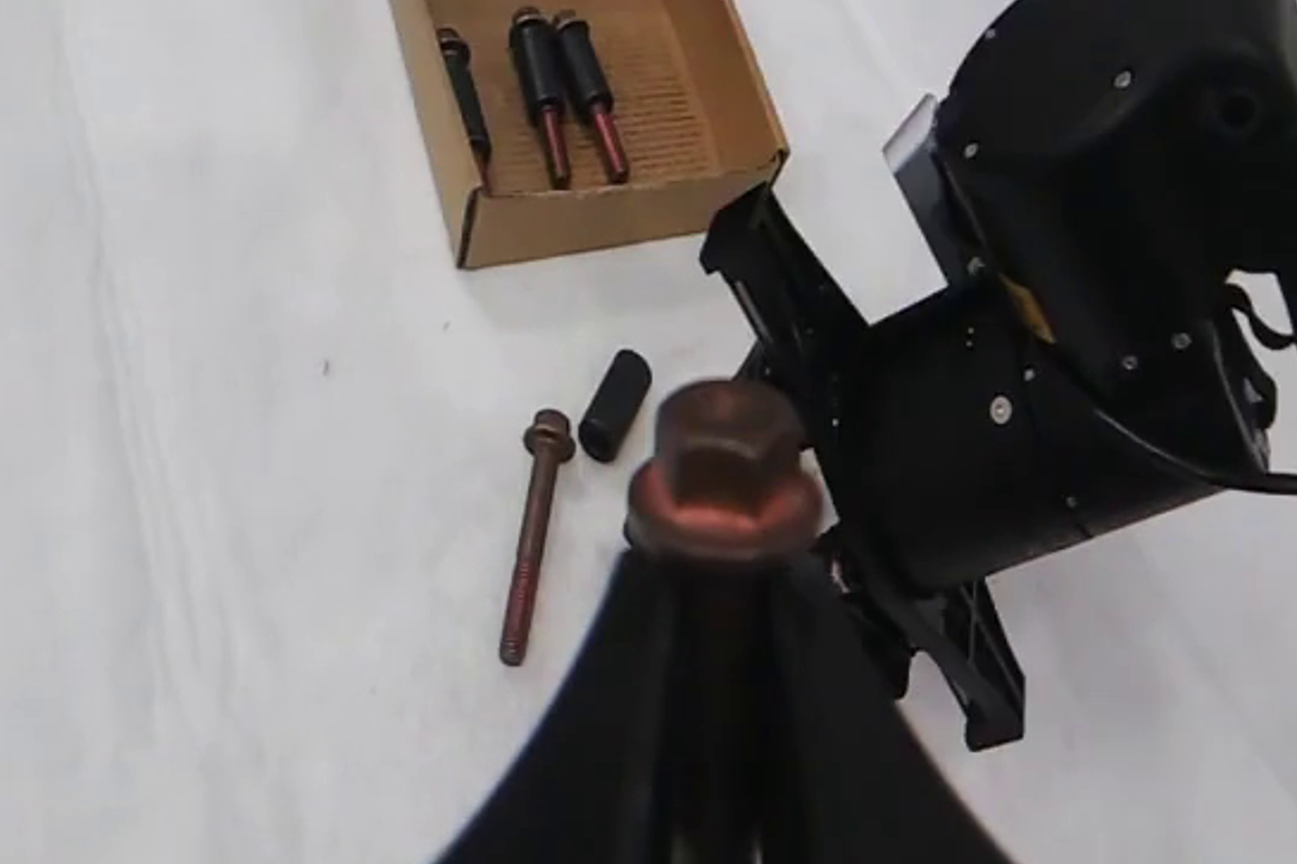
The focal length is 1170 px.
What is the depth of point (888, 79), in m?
0.539
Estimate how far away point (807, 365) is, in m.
0.284
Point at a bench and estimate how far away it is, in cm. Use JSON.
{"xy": [186, 486], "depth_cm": 33.9}
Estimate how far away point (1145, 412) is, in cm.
25.7
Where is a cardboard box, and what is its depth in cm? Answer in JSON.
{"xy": [627, 208], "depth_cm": 41.3}
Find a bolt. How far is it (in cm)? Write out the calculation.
Location: (715, 465)
Endpoints: (723, 562), (733, 379)
Size in pixels = √((733 - 723)² + (562 - 379)²) = 183 px
Actual size ≈ 1.6 cm
Depth = focal length × actual size / size in pixels = 1170 × 1.6 / 183 = 10.2 cm
